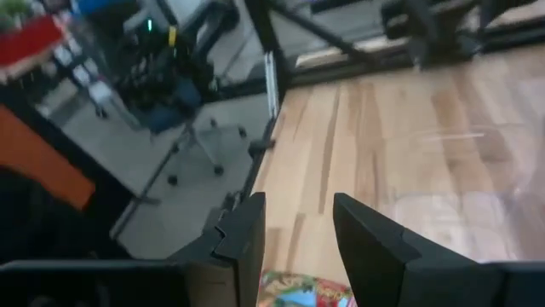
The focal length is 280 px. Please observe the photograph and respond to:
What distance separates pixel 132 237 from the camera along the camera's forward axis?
1.72 metres

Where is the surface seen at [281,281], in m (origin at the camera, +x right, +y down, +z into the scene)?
(0.010, 0.162, 0.352)

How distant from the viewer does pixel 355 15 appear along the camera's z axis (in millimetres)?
939

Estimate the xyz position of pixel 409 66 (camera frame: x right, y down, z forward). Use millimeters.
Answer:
(297, -194, 600)

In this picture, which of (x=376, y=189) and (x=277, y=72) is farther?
(x=277, y=72)

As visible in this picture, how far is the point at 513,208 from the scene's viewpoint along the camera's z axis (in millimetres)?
337

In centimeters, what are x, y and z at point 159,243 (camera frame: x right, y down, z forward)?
(-66.8, 51.8, 160.9)

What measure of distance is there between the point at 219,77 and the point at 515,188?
717 mm

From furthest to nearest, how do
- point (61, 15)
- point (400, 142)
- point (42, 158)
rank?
point (61, 15), point (42, 158), point (400, 142)

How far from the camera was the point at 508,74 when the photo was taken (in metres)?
0.49

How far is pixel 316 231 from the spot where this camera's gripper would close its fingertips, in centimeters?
31.7

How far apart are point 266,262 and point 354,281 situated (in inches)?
13.25

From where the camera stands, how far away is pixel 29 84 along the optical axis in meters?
2.59

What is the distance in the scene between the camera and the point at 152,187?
2.02 m

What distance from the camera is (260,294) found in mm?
353

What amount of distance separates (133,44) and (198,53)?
167 mm

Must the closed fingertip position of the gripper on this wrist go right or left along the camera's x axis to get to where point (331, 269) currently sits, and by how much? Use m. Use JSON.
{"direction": "right", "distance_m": 0.065}

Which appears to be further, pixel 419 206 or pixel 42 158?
pixel 42 158

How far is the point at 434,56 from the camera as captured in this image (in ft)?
1.91

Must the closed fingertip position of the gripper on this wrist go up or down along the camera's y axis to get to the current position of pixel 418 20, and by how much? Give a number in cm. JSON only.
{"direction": "up", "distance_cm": 23.9}

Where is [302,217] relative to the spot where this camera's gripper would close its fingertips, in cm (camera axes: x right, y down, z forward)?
(3.5, 7.8, 32.3)

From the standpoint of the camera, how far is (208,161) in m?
2.01

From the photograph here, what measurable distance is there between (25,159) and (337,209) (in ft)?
5.99

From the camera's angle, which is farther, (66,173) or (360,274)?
(66,173)

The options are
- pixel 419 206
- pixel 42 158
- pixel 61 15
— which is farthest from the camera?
pixel 61 15

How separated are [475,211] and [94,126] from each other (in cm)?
346.3
